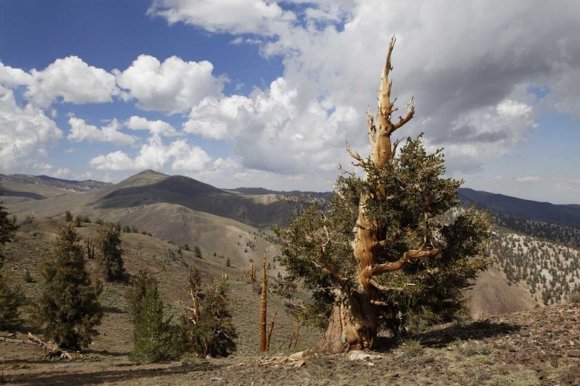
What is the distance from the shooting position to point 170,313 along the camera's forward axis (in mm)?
60375

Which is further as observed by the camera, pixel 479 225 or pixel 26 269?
pixel 26 269

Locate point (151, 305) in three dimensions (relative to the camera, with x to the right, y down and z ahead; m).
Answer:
(-11.77, 9.54, 29.55)

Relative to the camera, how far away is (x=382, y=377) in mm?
9484

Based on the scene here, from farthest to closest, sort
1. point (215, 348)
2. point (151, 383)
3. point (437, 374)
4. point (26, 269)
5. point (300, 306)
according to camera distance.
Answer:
point (26, 269) > point (215, 348) > point (300, 306) > point (151, 383) > point (437, 374)

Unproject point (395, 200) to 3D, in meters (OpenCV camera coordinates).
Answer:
(4.13, 0.29, 13.62)

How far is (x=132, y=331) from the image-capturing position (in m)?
48.1

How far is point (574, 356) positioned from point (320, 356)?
24.4 ft

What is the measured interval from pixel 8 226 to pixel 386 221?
20.6 meters

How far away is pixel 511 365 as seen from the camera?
28.0 feet

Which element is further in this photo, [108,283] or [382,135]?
[108,283]

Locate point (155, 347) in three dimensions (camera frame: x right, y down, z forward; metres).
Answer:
(-9.92, 11.40, 25.62)

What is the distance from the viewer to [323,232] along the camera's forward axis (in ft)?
47.9

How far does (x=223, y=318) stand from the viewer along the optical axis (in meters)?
34.0

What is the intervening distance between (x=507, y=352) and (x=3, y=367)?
23.8m

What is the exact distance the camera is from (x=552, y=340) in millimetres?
10117

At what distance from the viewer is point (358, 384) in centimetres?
918

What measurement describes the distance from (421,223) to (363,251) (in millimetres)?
2642

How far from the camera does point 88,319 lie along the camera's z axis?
32312mm

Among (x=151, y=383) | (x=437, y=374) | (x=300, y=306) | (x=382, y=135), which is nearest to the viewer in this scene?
(x=437, y=374)

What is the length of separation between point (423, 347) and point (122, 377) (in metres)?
12.0

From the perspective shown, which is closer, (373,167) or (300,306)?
(373,167)

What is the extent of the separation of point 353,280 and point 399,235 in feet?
8.68
